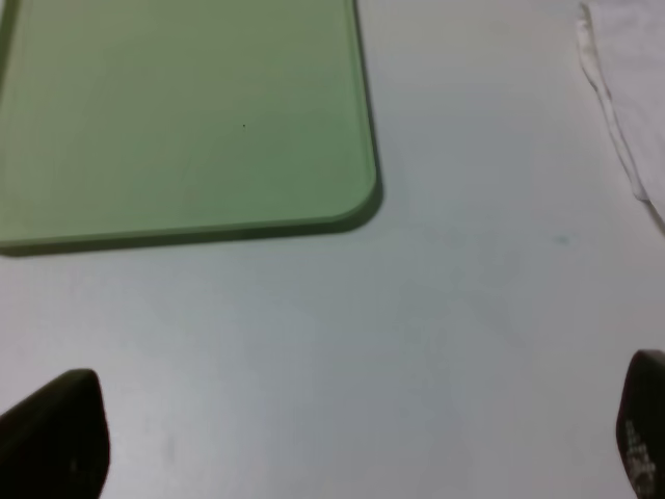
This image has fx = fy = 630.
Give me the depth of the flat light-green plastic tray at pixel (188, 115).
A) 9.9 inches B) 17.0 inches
B
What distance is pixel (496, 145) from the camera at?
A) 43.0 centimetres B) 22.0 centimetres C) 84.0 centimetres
A
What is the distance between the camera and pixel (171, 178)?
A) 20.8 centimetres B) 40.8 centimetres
B
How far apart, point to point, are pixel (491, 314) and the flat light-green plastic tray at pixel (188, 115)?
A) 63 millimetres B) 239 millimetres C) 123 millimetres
B
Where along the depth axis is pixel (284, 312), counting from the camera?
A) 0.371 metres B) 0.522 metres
A
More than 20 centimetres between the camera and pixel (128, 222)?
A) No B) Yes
B
